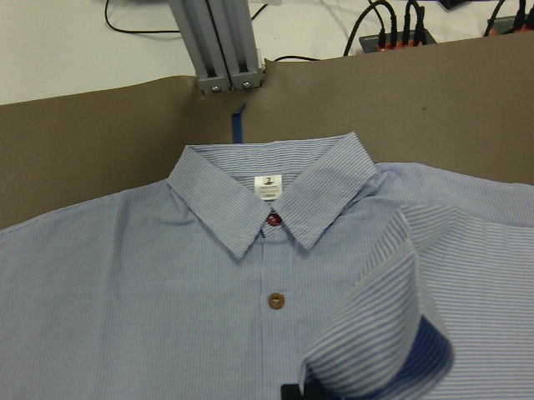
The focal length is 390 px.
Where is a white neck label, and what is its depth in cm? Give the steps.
Pixel: (268, 186)
Opposite edges: (254, 187), (282, 187)
Span in the image = 282 − 254 = 28 px
Real span ≈ 2.6 cm
Distance from the camera = focal length × real span / span in the image = 390 × 2.6 / 28 = 36.2 cm
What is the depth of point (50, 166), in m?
0.393
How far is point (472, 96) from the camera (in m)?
0.374
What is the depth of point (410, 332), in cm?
16.1
